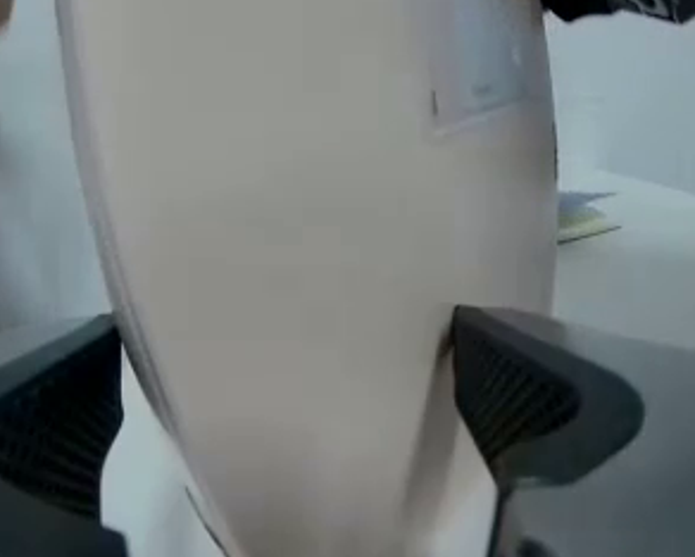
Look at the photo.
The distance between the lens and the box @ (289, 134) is 8.5 cm.
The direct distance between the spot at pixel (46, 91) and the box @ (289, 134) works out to 57.5 cm.
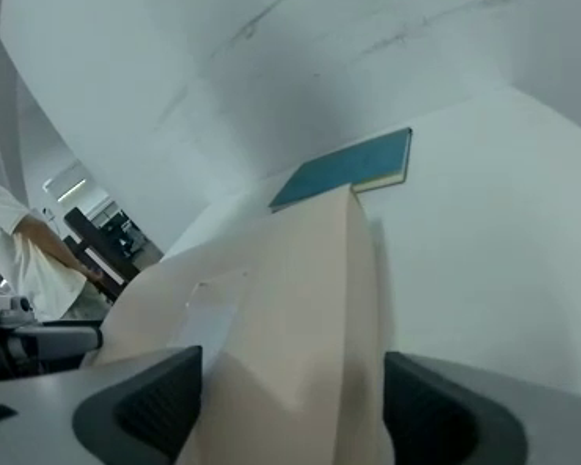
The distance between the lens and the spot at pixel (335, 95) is 40.4 cm.
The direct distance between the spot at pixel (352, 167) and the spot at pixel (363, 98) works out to 16.7 cm.
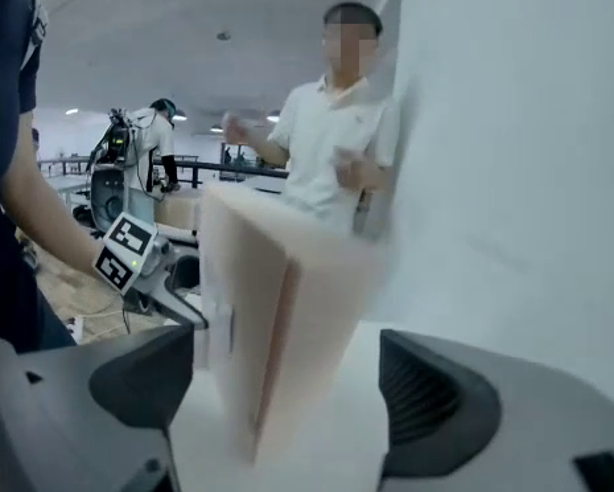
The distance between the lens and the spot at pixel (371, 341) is 46.5 cm.
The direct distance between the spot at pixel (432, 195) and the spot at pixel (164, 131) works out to 160.8 cm.
